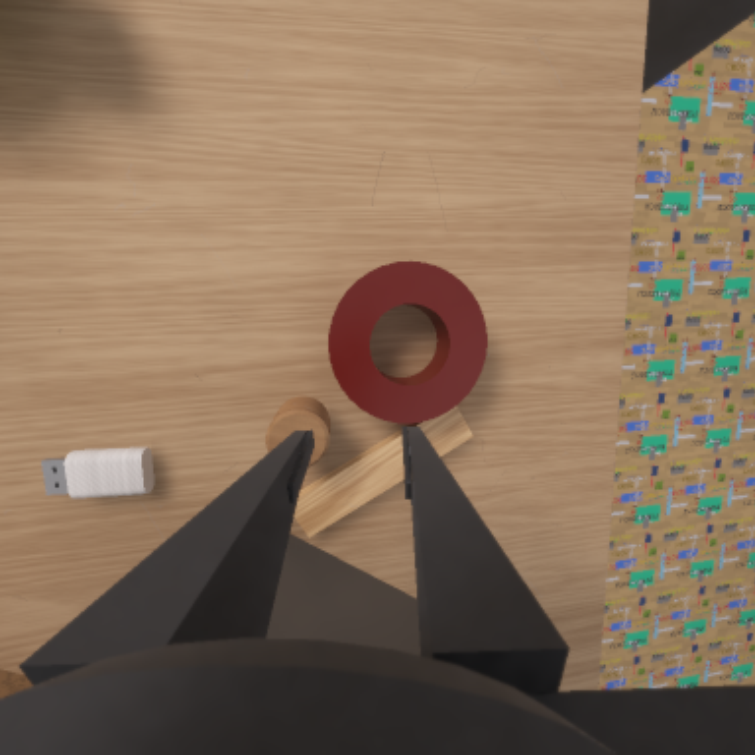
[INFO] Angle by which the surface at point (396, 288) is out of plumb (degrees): 90
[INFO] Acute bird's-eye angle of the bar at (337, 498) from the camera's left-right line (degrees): 30
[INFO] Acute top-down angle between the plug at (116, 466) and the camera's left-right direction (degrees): 0
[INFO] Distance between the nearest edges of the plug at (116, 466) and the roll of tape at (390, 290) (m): 0.081
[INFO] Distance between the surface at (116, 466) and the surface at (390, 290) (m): 0.126
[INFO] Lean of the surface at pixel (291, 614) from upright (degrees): 0
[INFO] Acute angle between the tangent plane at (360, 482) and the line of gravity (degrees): 90
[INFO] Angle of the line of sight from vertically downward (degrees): 12
